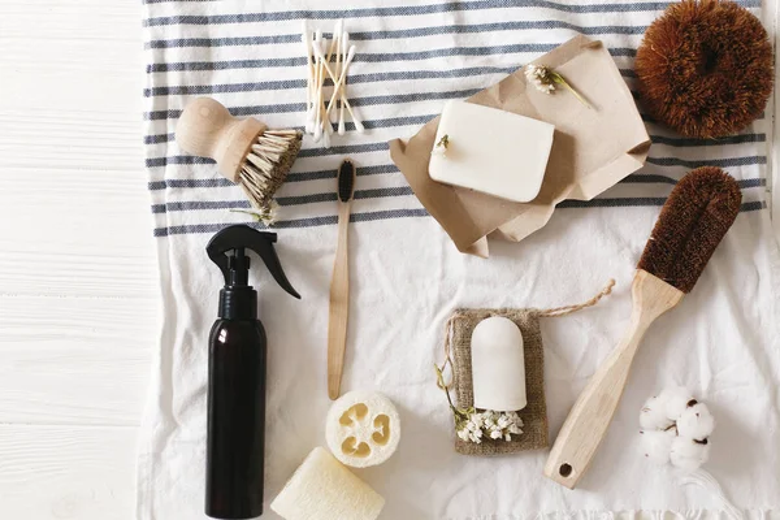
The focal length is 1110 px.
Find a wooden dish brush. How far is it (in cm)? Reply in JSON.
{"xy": [649, 299], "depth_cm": 86.4}
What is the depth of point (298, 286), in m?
0.880
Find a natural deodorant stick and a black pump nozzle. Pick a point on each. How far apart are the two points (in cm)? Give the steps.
Natural deodorant stick: at (498, 365), depth ≈ 84.5 cm
Black pump nozzle: at (241, 267), depth ≈ 84.2 cm
Offset in the image plane ≈ 20.9 cm
Depth offset = 84.5 - 84.2 = 0.3 cm
Distance = √(offset in the image plane² + depth offset²) = √(20.9² + 0.3²) = 20.9 cm
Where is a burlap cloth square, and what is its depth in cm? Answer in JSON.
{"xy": [532, 380], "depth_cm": 87.2}
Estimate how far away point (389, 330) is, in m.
0.879
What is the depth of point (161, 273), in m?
0.874
